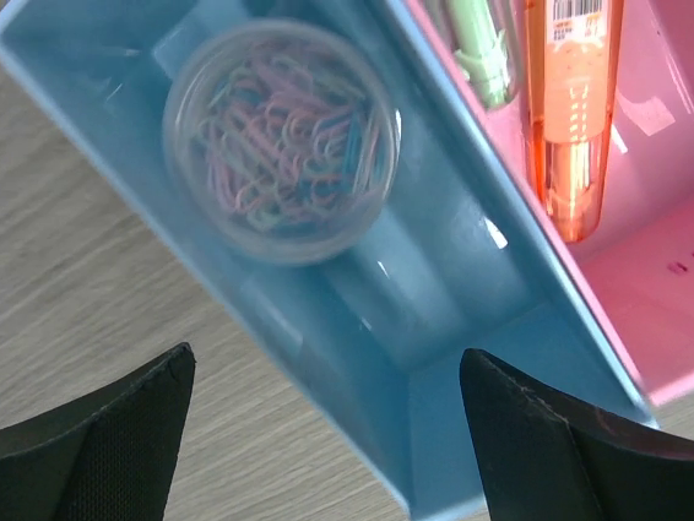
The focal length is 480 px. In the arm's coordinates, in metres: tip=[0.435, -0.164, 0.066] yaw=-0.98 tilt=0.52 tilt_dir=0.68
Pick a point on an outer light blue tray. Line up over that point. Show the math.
Outer light blue tray: pixel (440, 405)
Going straight down, the gripper lands at: (336, 319)
Gap right in the picture ≈ 0.040 m
Gap up in the picture ≈ -0.033 m
Picture right, in the arm's axes = (cos(yaw), sin(yaw)) = (cos(-0.98), sin(-0.98)) = (0.557, -0.830)
Picture up, in the arm's axes = (-sin(yaw), cos(yaw)) = (0.830, 0.557)
Move = gap right * picture right + gap up * picture up = 0.040 * (0.557, -0.830) + (-0.033) * (0.830, 0.557) = (-0.005, -0.052) m
Target = tip + move = (0.435, -0.164) + (-0.005, -0.052) = (0.430, -0.216) m
Distance to move = sqrt((-0.005)^2 + (-0.052)^2) = 0.052 m
Lined up before the move (within 0.02 m)? 0.052 >= 0.02, so no
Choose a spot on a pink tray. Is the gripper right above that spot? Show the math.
Pink tray: pixel (686, 282)
Going straight down, the gripper lands at: (336, 319)
Gap right in the picture ≈ 0.107 m
Gap up in the picture ≈ 0.023 m
Picture right, in the arm's axes = (cos(yaw), sin(yaw)) = (cos(-0.98), sin(-0.98)) = (0.557, -0.830)
Picture up, in the arm's axes = (-sin(yaw), cos(yaw)) = (0.830, 0.557)
Move = gap right * picture right + gap up * picture up = 0.107 * (0.557, -0.830) + 0.023 * (0.830, 0.557) = (0.079, -0.076) m
Target = tip + move = (0.435, -0.164) + (0.079, -0.076) = (0.514, -0.240) m
Distance to move = sqrt(0.079^2 + (-0.076)^2) = 0.110 m
Lined up (within 0.02 m)? 0.110 >= 0.02, so no
